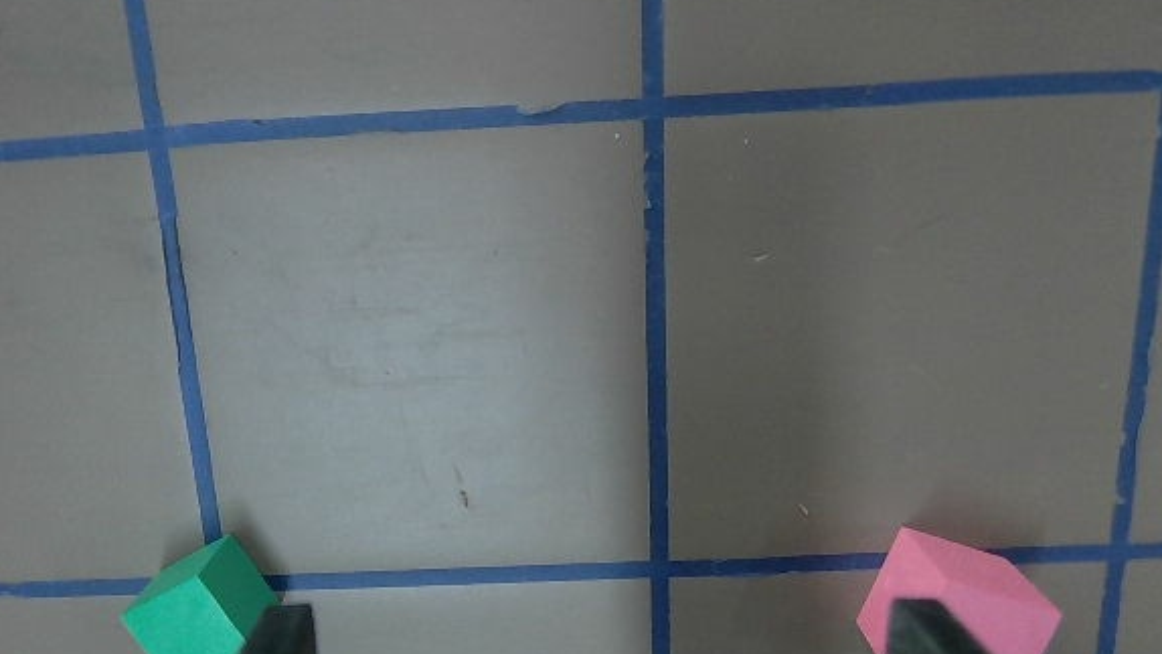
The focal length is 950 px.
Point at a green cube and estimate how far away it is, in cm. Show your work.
Pixel: (195, 606)
Opposite edges: (145, 651), (262, 573)
Size in pixels = sqrt((262 - 145)^2 + (651 - 573)^2) = 141 px
True size: about 6.9 cm
Depth = focal length * true size / size in pixels = 950 * 6.9 / 141 = 46.5 cm
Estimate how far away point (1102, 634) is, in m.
0.507
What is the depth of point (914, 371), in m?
0.474
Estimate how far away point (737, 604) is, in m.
0.510
